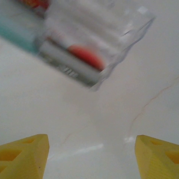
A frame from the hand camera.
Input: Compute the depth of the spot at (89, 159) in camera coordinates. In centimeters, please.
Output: I'd say 26.2 cm.
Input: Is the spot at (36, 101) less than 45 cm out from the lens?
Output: yes
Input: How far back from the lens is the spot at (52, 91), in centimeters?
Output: Looks like 24.2 cm.
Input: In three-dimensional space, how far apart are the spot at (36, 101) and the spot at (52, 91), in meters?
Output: Just about 0.033 m.
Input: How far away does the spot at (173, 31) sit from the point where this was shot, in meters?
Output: About 0.242 m.
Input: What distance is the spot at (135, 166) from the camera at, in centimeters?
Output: The camera is 27.0 cm from the spot at (135, 166).
